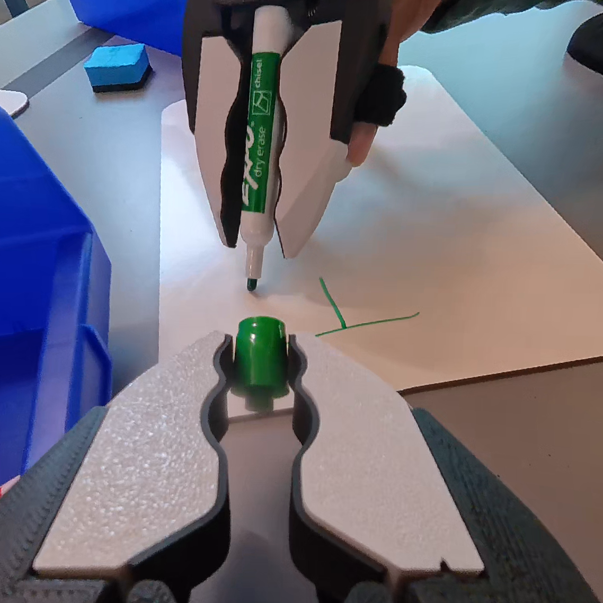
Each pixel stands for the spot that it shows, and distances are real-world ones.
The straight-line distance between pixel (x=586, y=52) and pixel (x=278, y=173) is 333 mm.
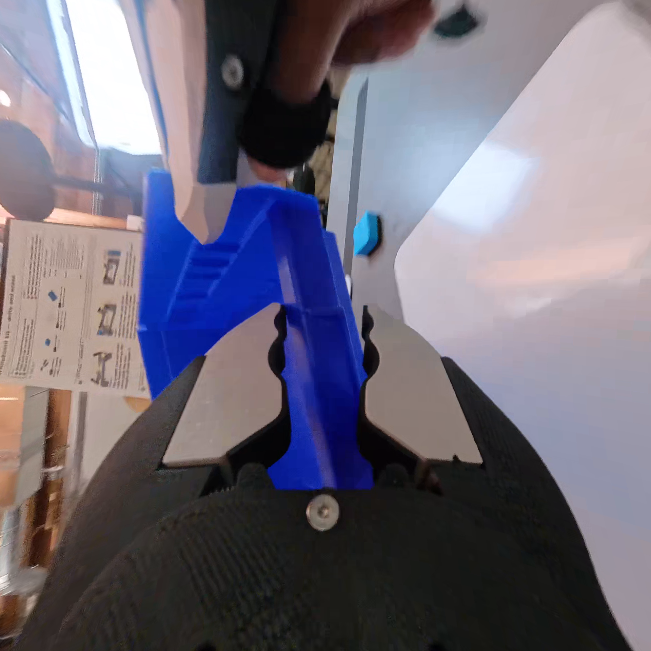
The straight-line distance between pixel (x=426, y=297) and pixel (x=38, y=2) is 5622 mm.
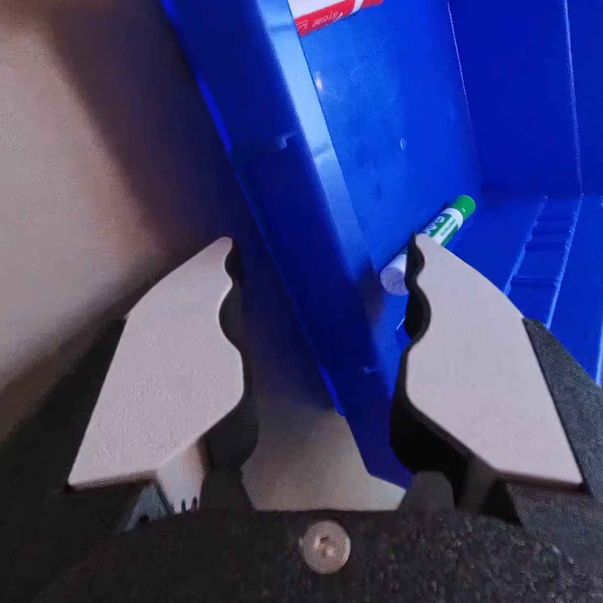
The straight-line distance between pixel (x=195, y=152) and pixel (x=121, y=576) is 118 mm.
